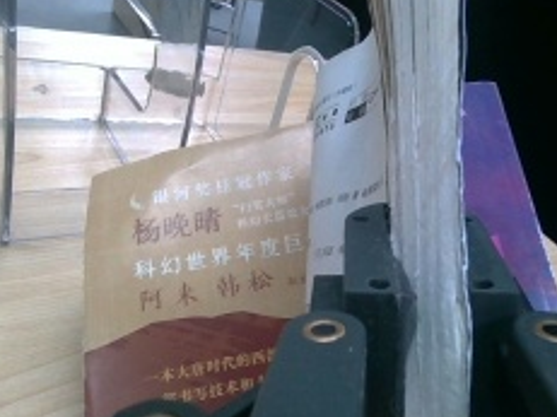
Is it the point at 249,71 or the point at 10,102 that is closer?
the point at 10,102

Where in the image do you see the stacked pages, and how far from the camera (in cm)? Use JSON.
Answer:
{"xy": [430, 292], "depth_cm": 8.0}

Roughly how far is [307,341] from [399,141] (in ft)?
0.125

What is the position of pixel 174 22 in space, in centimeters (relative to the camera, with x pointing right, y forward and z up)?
(-5.5, 29.6, 10.0)

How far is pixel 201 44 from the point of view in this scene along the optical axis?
0.278m

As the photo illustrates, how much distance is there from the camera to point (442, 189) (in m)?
0.083

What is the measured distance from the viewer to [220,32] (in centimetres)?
39.2

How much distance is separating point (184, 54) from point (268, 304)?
16.3 cm

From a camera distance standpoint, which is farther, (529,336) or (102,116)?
(102,116)

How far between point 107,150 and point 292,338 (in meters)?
0.326

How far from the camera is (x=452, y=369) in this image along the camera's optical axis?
75 millimetres

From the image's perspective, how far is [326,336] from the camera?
0.071m

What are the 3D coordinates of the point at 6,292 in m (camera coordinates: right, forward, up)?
(-0.123, 0.258, -0.039)

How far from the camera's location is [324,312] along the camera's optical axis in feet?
0.249

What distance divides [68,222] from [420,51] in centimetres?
26.2

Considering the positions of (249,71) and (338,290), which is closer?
(338,290)

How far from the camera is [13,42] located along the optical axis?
22.7cm

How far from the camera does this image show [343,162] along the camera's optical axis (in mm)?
142
